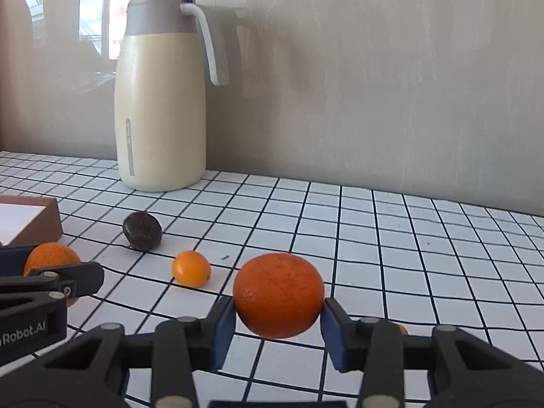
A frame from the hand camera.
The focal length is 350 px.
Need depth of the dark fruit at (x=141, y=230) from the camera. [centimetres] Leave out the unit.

33.3

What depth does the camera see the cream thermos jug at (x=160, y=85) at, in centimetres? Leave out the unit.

40.7

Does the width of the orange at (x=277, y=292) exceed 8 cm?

no

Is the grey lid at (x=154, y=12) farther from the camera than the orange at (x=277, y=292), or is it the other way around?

grey lid

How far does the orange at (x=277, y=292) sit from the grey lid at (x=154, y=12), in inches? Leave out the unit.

15.9

